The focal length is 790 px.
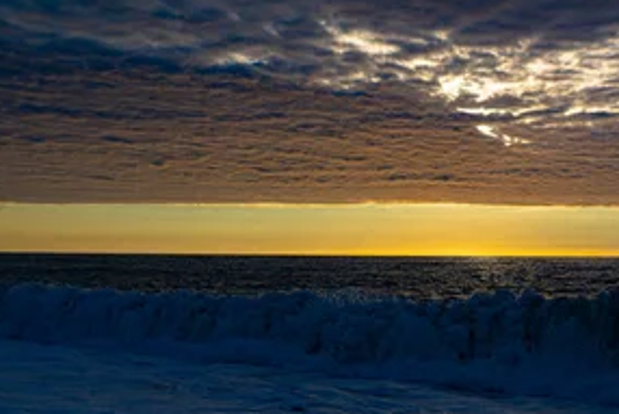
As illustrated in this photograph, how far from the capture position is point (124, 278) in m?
66.1

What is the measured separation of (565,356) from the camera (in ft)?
49.1

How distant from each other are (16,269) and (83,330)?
64853mm

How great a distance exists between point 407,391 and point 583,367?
11.4ft

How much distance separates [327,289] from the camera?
52.9 meters

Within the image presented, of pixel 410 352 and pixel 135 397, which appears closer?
pixel 135 397

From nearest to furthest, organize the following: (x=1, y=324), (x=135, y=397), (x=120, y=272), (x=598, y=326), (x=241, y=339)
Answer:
(x=135, y=397)
(x=598, y=326)
(x=241, y=339)
(x=1, y=324)
(x=120, y=272)

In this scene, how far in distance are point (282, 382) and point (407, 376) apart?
2.74 metres

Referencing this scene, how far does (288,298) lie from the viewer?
63.8ft

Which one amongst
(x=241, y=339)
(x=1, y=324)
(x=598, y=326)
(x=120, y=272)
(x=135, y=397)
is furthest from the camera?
(x=120, y=272)

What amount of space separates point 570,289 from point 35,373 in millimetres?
44480

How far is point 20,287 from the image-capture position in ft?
76.8

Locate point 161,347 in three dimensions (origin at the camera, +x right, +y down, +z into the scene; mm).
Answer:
(-3581, 3449, 19338)

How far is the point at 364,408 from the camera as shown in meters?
12.3

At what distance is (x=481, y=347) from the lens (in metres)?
16.0

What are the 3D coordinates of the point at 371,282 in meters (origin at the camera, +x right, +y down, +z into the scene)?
(5.09, 6.26, 63.93)

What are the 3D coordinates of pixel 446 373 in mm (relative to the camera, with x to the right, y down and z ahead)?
(2782, 3381, 15574)

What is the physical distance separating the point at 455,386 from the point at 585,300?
3.37m

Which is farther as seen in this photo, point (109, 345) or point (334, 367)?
point (109, 345)

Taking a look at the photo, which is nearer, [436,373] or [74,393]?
[74,393]

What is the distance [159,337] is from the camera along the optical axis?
65.1 feet

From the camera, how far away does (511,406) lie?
41.4 feet

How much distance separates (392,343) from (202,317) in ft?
17.5
